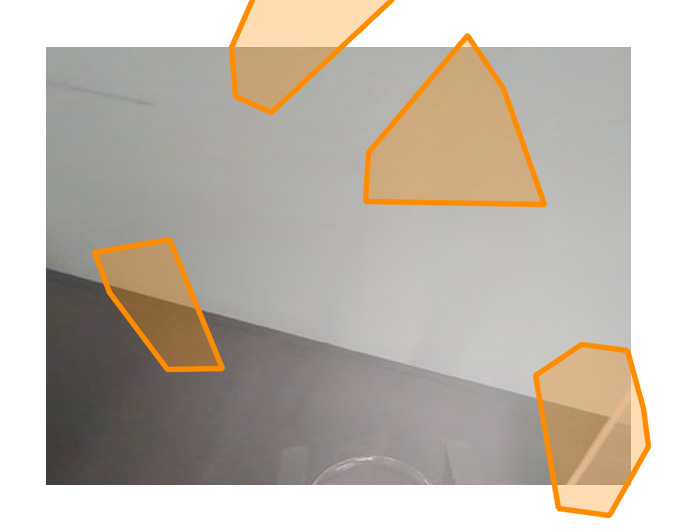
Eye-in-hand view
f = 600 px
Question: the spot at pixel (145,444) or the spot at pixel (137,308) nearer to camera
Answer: spot at pixel (145,444)

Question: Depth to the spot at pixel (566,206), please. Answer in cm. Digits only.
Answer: 52.0

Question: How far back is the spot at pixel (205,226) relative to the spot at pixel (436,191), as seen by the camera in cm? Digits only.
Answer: 9.1

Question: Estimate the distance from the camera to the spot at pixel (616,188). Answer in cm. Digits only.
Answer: 49.8

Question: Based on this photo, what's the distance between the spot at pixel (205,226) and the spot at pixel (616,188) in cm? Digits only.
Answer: 40.1

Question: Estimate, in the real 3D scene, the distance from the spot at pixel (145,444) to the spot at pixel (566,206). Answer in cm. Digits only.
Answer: 41.0

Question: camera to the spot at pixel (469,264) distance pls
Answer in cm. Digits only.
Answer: 58.6

